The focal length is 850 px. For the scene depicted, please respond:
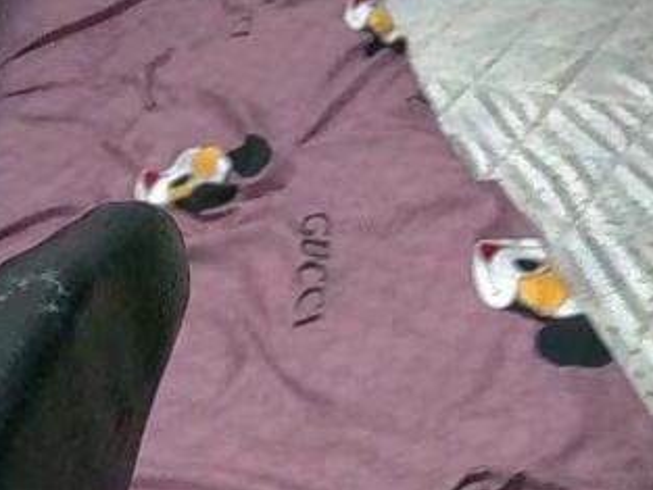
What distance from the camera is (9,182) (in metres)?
0.809

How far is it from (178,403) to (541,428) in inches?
8.87

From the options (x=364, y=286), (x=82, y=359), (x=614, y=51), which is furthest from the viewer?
(x=614, y=51)

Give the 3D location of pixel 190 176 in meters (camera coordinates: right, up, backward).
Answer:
(-0.115, 0.059, -0.743)

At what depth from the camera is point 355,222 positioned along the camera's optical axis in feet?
2.125

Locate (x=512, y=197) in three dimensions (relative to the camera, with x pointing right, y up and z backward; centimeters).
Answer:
(15.1, 3.9, -68.7)

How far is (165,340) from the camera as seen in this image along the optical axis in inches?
4.11

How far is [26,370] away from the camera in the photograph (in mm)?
68

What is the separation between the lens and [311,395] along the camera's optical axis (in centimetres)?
53.7

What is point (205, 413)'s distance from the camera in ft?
1.773

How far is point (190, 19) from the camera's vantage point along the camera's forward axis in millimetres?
998

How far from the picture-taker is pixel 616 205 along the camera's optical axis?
25.73 inches

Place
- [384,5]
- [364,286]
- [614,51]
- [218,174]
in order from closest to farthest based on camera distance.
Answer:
[364,286] → [218,174] → [614,51] → [384,5]

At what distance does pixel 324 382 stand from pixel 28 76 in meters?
0.597

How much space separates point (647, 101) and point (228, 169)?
15.05 inches

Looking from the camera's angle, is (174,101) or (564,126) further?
(174,101)

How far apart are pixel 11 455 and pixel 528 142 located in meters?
0.712

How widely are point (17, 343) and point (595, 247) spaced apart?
0.595m

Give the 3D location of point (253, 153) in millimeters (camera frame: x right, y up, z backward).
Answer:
(-63, 81, -755)

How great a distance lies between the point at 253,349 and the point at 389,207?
158 mm

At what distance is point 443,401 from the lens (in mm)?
512

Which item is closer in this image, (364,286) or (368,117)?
(364,286)

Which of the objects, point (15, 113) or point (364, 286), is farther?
point (15, 113)
